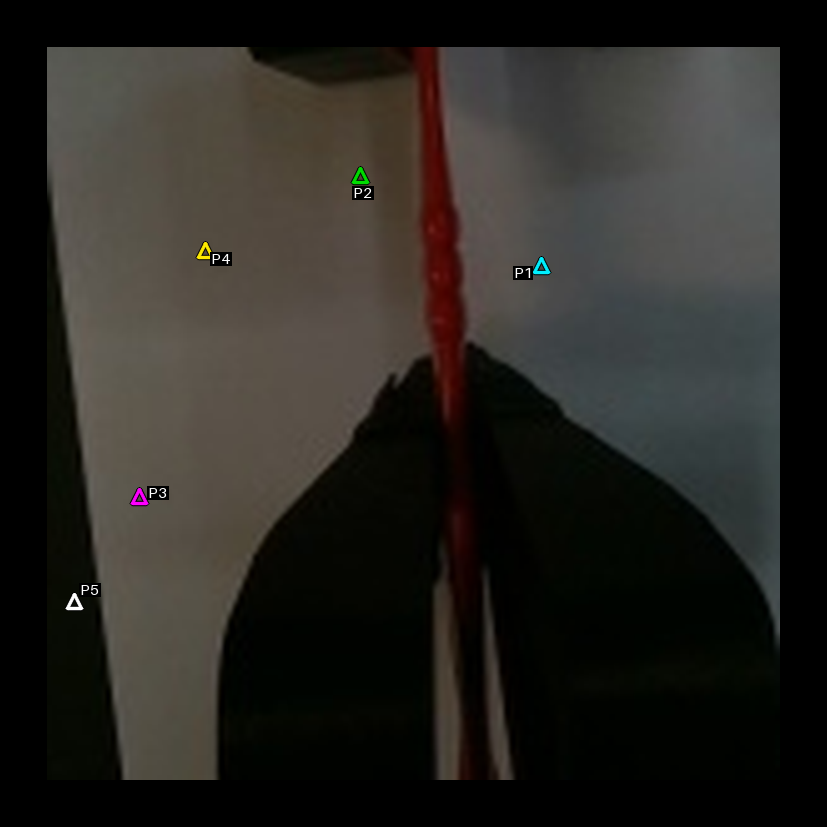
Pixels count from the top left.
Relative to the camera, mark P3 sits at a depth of 179 millimetres.
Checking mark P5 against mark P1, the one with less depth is mark P1.
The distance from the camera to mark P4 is 165 millimetres.
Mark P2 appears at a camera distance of 155 millimetres.
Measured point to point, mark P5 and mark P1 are 124 millimetres apart.
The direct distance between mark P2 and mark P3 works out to 75 millimetres.
